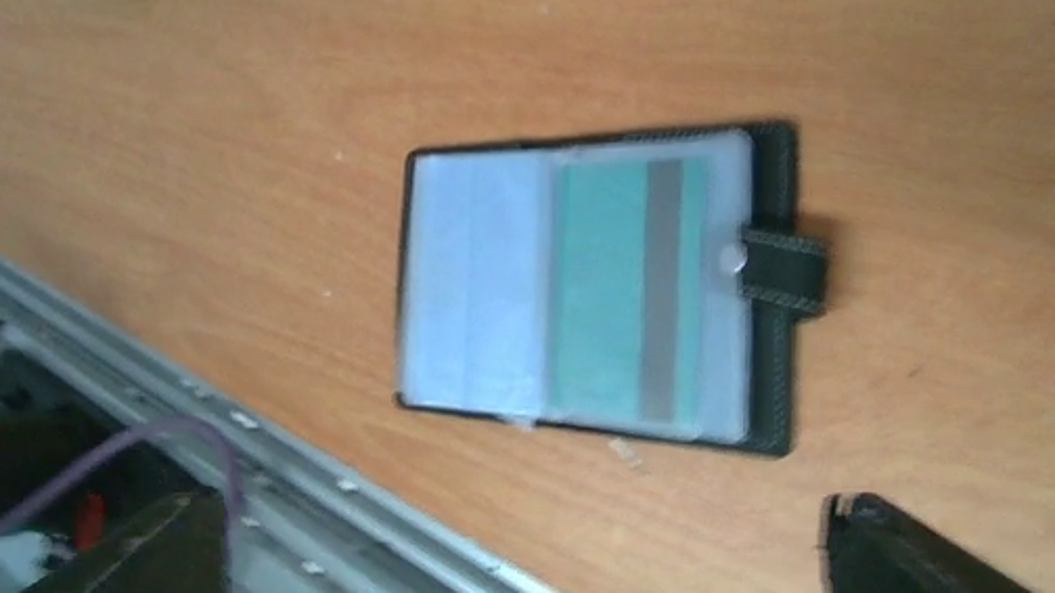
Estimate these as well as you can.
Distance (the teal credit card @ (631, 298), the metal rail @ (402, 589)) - 6.3 inches
